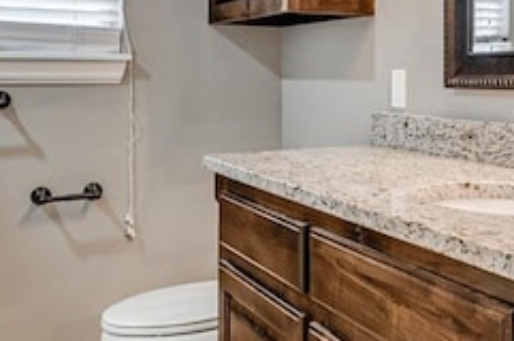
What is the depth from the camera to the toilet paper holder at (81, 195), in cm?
240.8
